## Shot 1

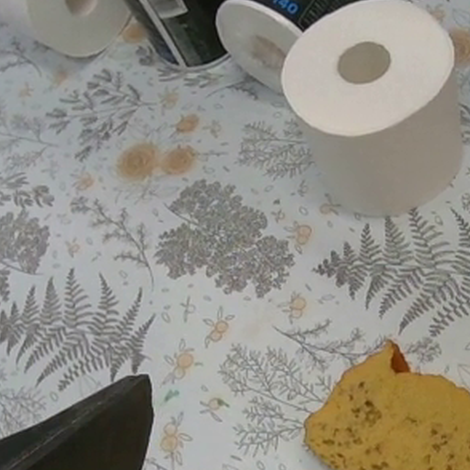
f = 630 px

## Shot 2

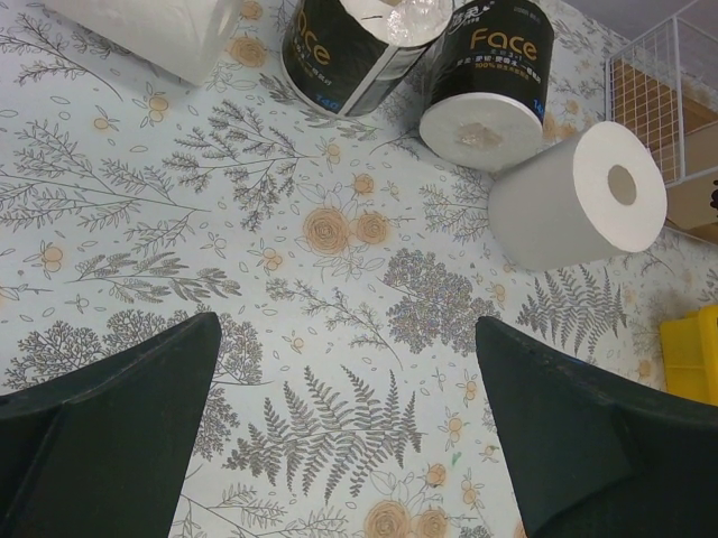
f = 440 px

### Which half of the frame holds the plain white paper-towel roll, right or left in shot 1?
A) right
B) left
A

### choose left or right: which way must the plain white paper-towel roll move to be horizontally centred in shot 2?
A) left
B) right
A

